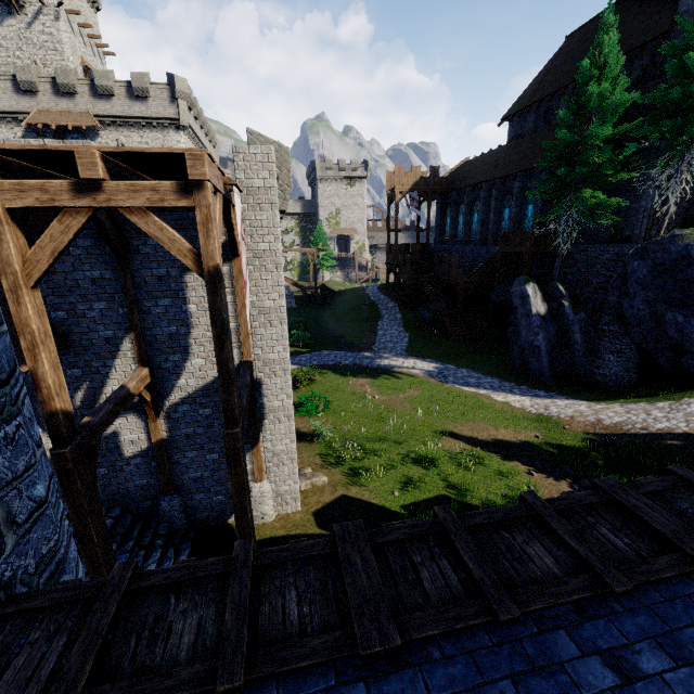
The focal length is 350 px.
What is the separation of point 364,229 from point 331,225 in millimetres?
7018

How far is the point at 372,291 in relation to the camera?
140 feet

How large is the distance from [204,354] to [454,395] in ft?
49.6

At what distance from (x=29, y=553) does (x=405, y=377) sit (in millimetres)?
21021

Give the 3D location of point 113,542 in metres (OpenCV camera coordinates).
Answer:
(-6.20, 5.20, 9.21)

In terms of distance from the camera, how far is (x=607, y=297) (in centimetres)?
2070

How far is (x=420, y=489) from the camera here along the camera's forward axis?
12.4m

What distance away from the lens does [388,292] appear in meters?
40.6

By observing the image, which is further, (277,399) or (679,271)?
(679,271)

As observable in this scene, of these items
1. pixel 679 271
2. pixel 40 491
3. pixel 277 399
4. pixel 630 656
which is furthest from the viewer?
pixel 679 271

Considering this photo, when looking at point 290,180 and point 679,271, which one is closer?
point 290,180

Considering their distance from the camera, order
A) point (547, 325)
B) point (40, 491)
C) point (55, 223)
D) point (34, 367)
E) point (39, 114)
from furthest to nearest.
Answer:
1. point (39, 114)
2. point (547, 325)
3. point (34, 367)
4. point (55, 223)
5. point (40, 491)

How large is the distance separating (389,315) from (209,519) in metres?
27.4

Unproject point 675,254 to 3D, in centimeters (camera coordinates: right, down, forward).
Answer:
(1498, -423, 1584)

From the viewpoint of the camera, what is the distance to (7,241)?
4.72 meters

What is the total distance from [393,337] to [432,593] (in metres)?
28.4

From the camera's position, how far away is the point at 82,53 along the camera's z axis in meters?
37.4

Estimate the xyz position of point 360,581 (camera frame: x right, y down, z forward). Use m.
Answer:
(0.11, 1.92, 2.84)

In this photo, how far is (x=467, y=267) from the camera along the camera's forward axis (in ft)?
119

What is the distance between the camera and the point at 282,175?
10680mm

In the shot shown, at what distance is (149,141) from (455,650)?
43.0 meters

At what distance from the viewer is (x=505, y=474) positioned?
13.1 metres

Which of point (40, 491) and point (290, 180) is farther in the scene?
point (290, 180)
